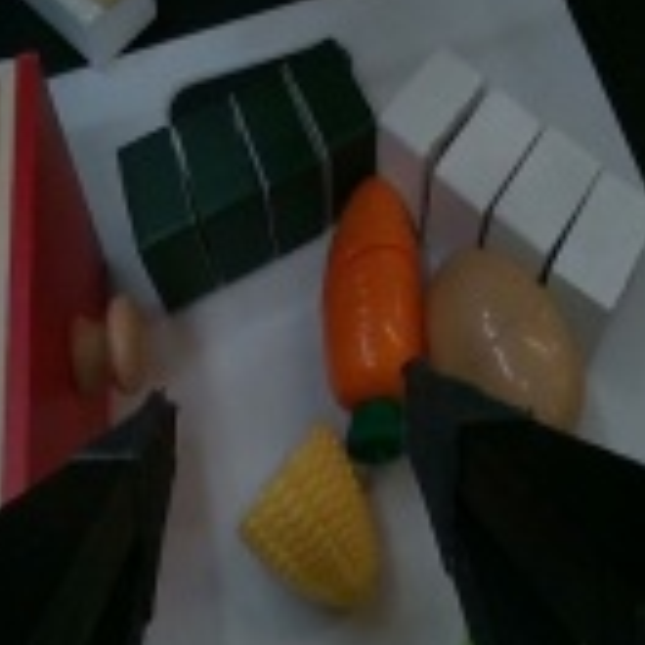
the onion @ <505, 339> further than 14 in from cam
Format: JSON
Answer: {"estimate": false}
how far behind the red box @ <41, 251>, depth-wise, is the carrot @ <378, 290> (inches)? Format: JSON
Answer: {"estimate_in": 1.5}
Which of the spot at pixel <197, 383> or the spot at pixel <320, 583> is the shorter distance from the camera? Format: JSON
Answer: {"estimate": "spot at pixel <320, 583>"}
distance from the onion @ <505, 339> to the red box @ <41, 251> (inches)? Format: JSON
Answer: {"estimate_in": 5.2}
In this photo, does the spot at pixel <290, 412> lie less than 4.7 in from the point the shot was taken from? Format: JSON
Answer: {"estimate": false}
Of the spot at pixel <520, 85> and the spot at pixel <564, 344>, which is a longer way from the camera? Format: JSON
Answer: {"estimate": "spot at pixel <520, 85>"}
